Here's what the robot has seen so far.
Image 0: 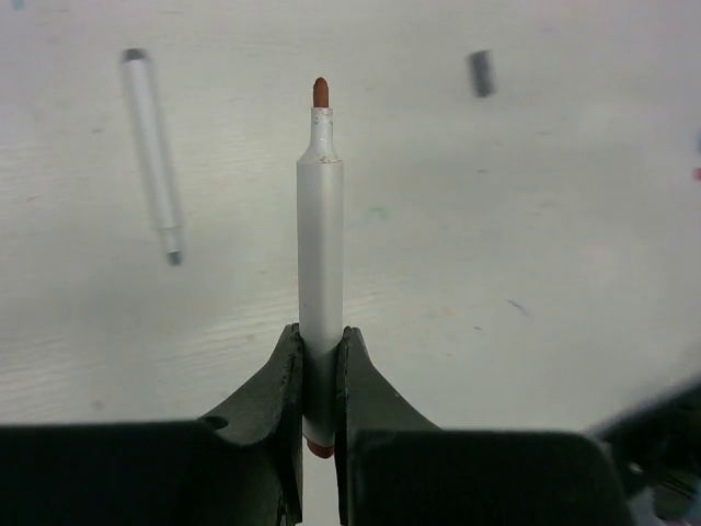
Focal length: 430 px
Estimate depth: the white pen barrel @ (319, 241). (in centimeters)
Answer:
11.1
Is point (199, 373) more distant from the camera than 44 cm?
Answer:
no
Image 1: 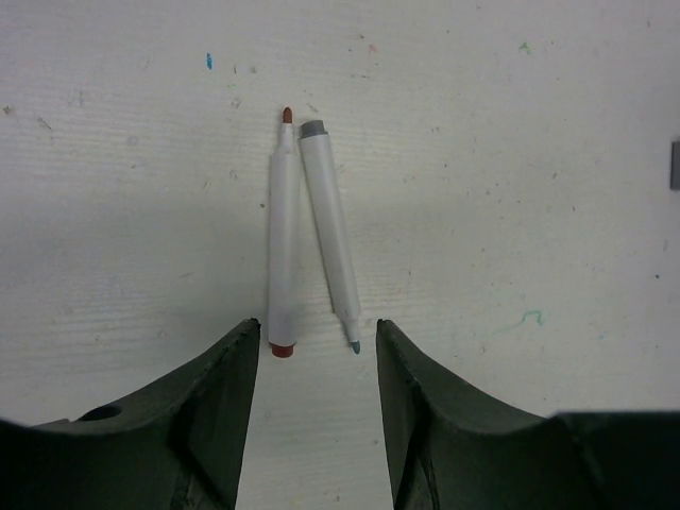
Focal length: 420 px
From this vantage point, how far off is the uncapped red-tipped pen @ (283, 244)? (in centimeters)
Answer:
19.0
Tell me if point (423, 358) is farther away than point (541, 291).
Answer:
no
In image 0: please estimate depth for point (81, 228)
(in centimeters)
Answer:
21.7
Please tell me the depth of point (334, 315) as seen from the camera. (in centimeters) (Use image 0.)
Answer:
11.9
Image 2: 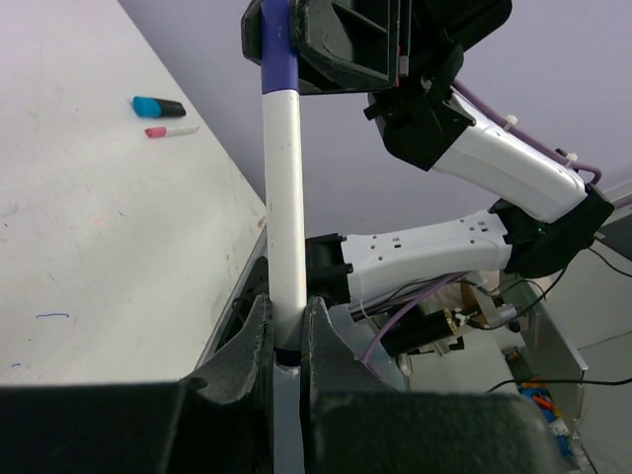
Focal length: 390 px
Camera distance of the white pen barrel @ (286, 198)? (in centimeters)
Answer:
13.0
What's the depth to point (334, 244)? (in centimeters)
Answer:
47.4
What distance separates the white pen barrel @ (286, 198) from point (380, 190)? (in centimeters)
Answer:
63.8
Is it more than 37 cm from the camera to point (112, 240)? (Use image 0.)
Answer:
no
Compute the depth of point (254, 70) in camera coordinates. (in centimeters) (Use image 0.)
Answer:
25.0
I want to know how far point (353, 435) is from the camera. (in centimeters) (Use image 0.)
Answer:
6.2
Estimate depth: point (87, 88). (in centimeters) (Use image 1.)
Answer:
16.3
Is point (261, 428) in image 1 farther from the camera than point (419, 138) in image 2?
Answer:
no
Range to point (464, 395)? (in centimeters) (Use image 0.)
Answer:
33.2
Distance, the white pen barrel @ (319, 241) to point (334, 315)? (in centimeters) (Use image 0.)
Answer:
2.2
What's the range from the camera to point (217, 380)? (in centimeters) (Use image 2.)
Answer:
7.4
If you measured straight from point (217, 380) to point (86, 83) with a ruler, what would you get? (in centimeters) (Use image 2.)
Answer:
49.2
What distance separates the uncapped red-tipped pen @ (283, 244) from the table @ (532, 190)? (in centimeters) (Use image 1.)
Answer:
14.1
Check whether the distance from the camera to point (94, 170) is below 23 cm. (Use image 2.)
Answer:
no
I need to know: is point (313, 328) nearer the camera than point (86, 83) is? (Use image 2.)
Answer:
yes
